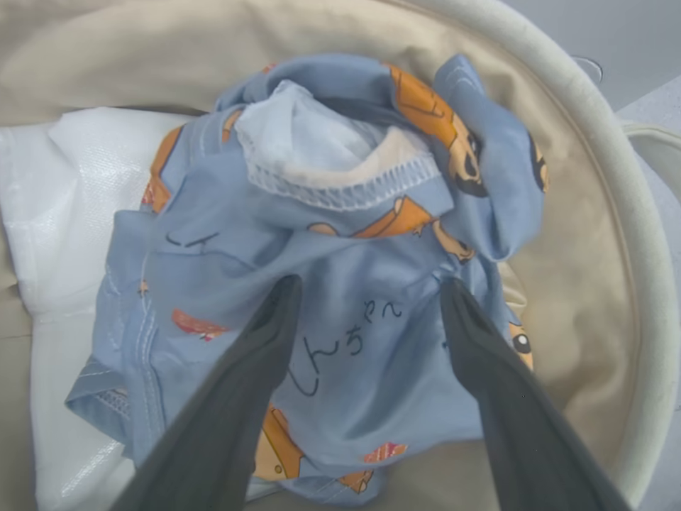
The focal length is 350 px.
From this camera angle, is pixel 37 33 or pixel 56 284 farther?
pixel 56 284

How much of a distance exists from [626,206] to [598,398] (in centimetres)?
7.4

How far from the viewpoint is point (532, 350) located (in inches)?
5.90

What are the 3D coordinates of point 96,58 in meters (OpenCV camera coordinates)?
(-0.099, -0.080, 0.147)

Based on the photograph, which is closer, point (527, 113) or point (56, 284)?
point (527, 113)

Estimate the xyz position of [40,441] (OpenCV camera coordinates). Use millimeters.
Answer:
(-160, 99, 199)

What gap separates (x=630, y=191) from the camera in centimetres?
10.5

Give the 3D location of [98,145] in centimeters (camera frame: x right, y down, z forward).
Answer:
(-12.1, -5.5, 18.5)

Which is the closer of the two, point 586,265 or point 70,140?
point 586,265

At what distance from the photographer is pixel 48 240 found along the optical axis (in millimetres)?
217

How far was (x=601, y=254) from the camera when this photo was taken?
0.399 ft

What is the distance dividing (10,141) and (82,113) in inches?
1.61

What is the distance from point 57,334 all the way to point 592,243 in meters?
0.286

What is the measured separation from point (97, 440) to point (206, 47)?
20.2 centimetres

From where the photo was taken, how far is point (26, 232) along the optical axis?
0.701ft

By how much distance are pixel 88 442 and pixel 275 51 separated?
21.5 cm

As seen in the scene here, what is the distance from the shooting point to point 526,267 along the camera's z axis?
0.148 metres

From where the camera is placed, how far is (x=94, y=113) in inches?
7.00

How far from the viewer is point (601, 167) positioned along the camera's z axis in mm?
110

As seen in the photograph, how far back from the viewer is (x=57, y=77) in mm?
155

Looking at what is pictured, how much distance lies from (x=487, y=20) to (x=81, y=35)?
0.151 metres
